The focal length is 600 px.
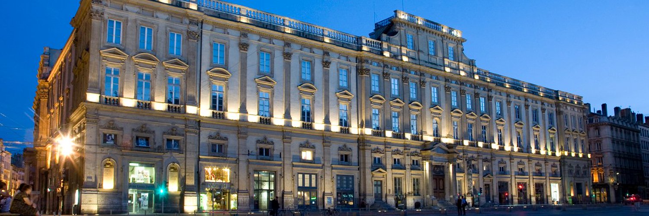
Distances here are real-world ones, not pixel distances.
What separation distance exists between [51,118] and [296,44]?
26.1 metres

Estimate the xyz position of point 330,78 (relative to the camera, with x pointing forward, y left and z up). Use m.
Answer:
(51.44, -0.50, 2.51)

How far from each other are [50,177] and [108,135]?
16696 mm

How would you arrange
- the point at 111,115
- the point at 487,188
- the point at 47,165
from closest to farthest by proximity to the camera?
1. the point at 111,115
2. the point at 47,165
3. the point at 487,188

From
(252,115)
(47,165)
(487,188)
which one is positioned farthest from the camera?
(487,188)

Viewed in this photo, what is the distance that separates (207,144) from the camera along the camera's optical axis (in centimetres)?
4278

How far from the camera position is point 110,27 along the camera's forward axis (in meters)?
39.5

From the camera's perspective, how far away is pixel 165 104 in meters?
41.1

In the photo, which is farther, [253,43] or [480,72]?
[480,72]

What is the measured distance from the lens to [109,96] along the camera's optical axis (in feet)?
128

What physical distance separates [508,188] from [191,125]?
40180 millimetres

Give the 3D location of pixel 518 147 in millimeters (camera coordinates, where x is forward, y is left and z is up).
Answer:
(69812, -22660, -4663)

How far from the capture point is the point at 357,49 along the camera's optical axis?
54.3m

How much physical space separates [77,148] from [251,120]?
12305 millimetres

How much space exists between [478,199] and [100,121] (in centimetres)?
3892

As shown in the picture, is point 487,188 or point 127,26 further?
point 487,188

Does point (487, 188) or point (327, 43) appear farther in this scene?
point (487, 188)

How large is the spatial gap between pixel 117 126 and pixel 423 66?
3137cm

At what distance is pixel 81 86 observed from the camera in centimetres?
4141

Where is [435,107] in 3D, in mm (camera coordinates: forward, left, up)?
(59719, -11104, 65)

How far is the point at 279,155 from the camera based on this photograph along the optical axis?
153 ft

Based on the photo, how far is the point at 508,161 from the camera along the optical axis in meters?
67.9

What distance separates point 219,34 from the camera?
146ft
